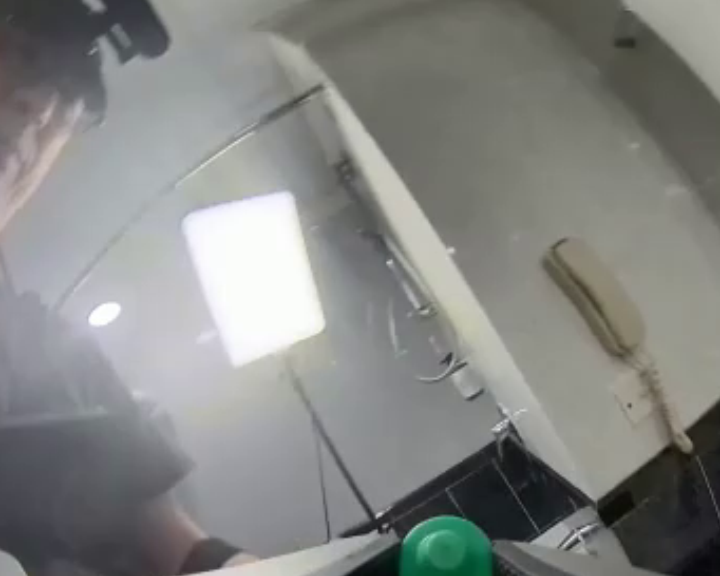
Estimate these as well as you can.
(1) distance from camera to pixel (577,490) (mm)?
Solution: Its depth is about 432 millimeters.
(2) whats closer to the camera pixel (288,349) or the round green cap near (448,568)
Solution: The round green cap near (448,568) is closest.
(3) What's the distance to pixel (360,319) from the camera position (mm)?
Solution: Maybe 1179 millimeters.
(4) Need depth of pixel (207,216) from the camera. Answer in mm.
Solution: Estimated at 833 millimeters.
